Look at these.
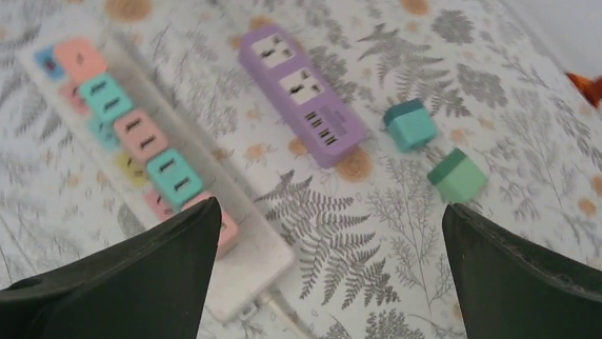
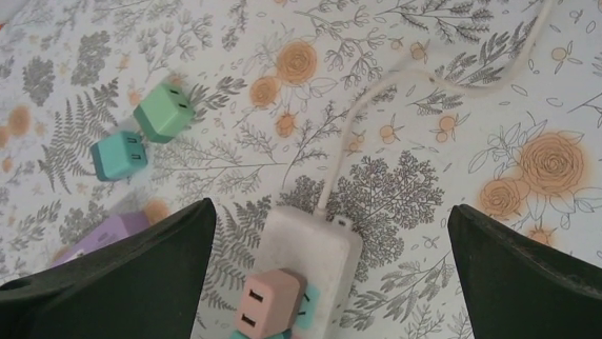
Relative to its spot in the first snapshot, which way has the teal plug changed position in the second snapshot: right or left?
Left.
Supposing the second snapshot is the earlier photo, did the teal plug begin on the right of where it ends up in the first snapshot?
No.
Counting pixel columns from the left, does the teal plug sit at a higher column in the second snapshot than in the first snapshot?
No.
